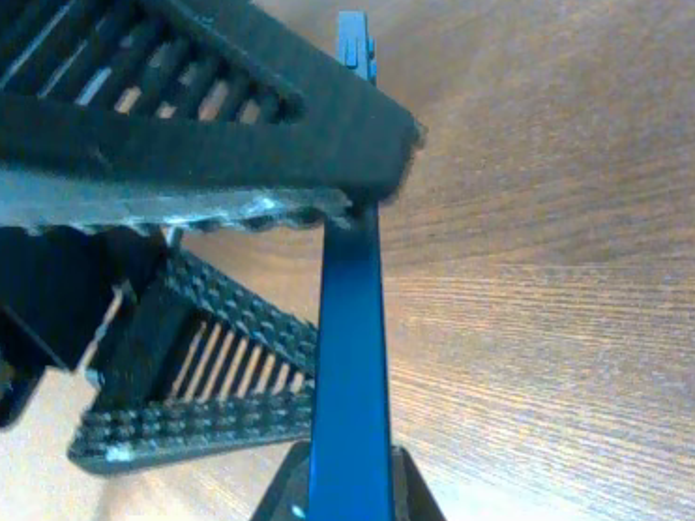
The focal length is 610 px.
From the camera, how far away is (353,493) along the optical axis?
66 millimetres

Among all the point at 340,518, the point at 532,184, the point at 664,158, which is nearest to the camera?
the point at 340,518

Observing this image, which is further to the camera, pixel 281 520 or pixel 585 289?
pixel 585 289

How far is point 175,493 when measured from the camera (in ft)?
1.811

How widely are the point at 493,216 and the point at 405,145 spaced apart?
0.721 feet

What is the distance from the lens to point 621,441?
8.10 inches

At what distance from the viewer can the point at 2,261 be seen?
0.424 ft

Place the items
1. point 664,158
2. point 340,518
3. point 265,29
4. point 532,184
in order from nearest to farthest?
point 340,518
point 265,29
point 664,158
point 532,184

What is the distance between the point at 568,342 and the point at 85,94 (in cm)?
20.3

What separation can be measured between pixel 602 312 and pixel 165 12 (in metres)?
0.194

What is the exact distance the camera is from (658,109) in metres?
0.228

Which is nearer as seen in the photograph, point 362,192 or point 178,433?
point 362,192

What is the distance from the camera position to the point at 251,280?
539 mm

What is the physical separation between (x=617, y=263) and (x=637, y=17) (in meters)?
0.108

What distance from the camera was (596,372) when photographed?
0.221 metres

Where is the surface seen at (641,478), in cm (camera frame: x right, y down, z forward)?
(9.6, 7.1, 19.6)

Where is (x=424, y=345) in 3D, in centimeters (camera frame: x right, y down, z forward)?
(3.9, 4.3, 31.0)

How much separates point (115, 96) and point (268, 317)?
0.103 m

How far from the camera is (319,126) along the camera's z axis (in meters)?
0.080

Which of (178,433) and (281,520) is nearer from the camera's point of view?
(281,520)

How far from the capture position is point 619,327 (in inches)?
8.59

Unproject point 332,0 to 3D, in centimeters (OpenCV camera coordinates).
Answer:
(-1.4, -24.3, 56.4)

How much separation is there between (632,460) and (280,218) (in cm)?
17.4
